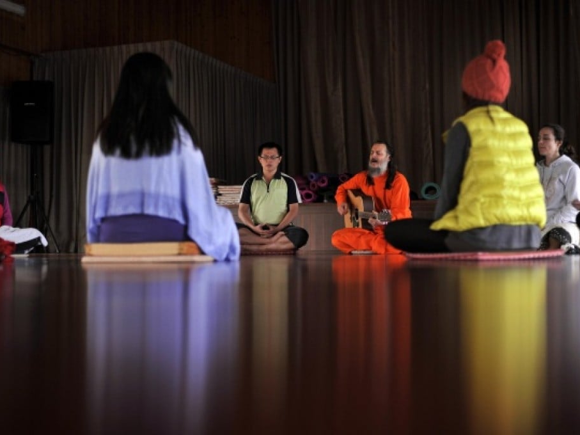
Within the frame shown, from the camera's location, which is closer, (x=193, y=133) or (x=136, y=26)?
(x=193, y=133)

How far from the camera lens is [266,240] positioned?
4753 mm

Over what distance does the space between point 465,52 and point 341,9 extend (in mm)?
1340

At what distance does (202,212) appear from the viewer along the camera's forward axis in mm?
3152

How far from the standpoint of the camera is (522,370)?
0.42 m

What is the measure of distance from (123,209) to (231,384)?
8.99 ft

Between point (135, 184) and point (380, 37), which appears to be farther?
point (380, 37)

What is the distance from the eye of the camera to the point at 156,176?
9.88 ft

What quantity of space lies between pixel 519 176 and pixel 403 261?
582mm

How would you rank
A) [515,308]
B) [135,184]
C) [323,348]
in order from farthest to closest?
[135,184] → [515,308] → [323,348]

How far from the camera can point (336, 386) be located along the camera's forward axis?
0.38 m

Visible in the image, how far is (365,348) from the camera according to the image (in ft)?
1.64

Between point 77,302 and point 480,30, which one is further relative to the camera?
point 480,30

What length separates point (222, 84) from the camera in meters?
8.08

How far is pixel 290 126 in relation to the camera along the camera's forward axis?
848cm

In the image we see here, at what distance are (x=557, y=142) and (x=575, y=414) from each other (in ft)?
15.5

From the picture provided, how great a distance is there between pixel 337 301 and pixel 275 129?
794 cm

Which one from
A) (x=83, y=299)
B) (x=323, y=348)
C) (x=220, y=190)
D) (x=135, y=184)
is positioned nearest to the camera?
(x=323, y=348)

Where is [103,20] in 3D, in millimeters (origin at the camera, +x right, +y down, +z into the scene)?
(-1871, -1983, 8158)

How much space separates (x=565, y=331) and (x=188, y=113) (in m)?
6.98

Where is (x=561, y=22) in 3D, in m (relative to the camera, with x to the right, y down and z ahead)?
(2.53, -1.81, 7.58)

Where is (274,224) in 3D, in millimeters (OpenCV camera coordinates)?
(-98, 43, 5199)

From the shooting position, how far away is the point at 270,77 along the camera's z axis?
8702mm
